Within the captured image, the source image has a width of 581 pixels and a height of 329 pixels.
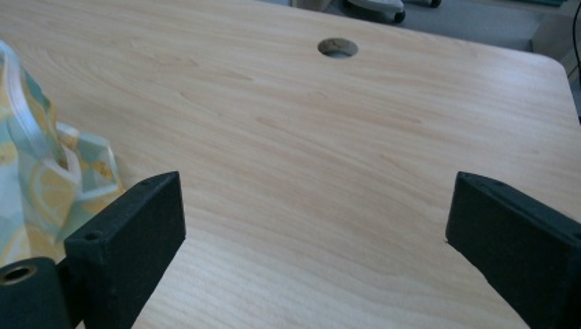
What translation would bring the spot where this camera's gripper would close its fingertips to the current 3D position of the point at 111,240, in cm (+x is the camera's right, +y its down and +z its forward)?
(-4.5, 0.9, -5.2)

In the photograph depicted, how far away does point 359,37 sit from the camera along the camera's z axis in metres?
0.38

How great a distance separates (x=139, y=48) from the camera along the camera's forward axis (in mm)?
364

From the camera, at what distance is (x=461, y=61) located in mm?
346

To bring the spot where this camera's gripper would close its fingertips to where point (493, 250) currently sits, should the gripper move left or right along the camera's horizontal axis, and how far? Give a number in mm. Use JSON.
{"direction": "right", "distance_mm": 45}

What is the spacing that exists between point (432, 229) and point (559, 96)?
0.769ft

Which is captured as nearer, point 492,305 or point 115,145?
point 492,305

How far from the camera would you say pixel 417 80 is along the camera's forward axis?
12.61 inches

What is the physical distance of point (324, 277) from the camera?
7.28 inches

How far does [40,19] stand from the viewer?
1.359ft

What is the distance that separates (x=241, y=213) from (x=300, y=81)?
0.551 ft

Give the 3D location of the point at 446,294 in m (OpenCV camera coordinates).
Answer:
(0.094, 0.079, 0.179)

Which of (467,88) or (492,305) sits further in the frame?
(467,88)

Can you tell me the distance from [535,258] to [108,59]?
1.362 ft

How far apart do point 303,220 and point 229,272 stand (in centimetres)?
6.0

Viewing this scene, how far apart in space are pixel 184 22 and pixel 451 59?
0.35m

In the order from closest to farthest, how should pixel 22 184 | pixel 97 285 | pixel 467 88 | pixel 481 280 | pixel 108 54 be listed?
pixel 97 285, pixel 22 184, pixel 481 280, pixel 467 88, pixel 108 54

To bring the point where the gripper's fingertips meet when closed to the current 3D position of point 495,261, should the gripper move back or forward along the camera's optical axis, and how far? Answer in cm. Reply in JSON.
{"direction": "back", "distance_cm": 3.5}

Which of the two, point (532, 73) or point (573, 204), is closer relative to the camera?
point (573, 204)

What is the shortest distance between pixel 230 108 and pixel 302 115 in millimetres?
69

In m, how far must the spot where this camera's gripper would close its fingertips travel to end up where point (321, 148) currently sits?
0.14

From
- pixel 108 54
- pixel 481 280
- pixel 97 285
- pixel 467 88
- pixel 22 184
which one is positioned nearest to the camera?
pixel 97 285

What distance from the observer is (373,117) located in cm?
28.2

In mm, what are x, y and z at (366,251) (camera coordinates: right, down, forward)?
(51, 58, 196)

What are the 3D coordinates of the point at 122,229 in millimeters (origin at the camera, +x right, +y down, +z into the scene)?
(-36, 14, 64)

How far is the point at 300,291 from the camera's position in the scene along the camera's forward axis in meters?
0.18

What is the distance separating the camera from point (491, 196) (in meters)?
0.08
